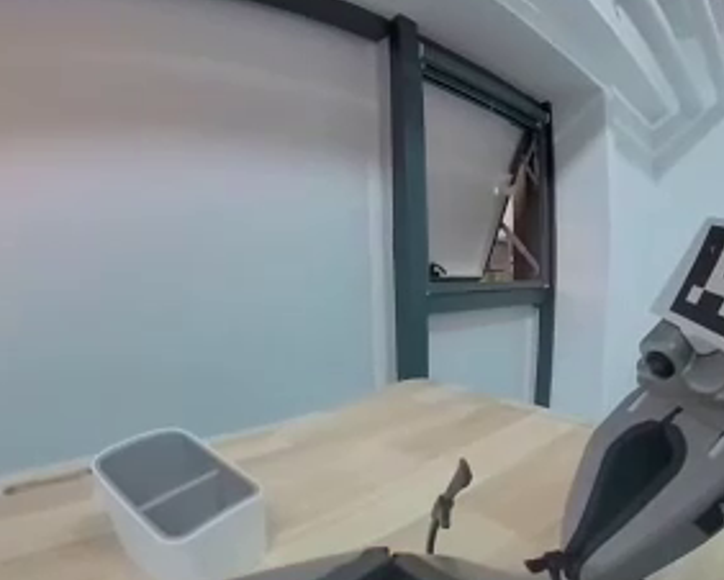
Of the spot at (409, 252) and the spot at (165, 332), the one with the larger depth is the spot at (409, 252).
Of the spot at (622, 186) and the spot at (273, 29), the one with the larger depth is the spot at (622, 186).
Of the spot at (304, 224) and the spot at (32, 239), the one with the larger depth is the spot at (304, 224).
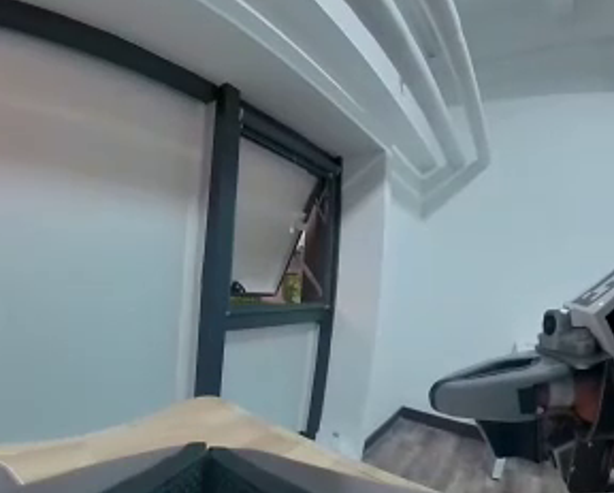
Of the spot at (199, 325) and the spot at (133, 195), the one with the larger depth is the spot at (199, 325).
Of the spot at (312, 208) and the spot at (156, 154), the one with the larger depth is the spot at (312, 208).
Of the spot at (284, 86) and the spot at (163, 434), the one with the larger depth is the spot at (284, 86).
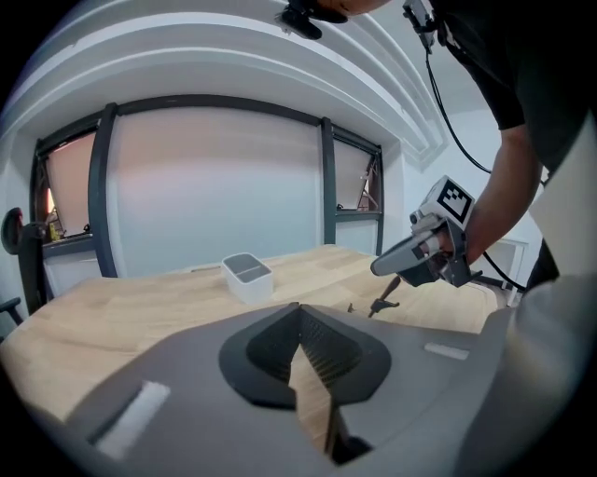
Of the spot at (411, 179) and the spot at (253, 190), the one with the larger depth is the spot at (411, 179).
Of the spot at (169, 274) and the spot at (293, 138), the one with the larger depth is the spot at (293, 138).
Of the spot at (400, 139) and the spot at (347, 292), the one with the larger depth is the spot at (400, 139).
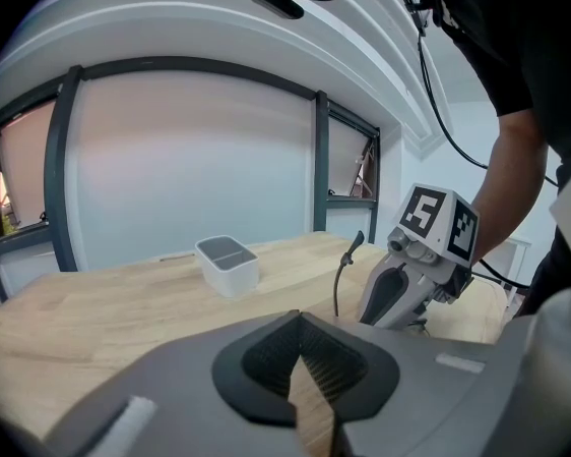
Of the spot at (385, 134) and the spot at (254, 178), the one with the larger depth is the spot at (385, 134).
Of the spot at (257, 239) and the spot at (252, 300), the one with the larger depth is the spot at (257, 239).
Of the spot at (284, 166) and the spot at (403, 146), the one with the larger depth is the spot at (403, 146).
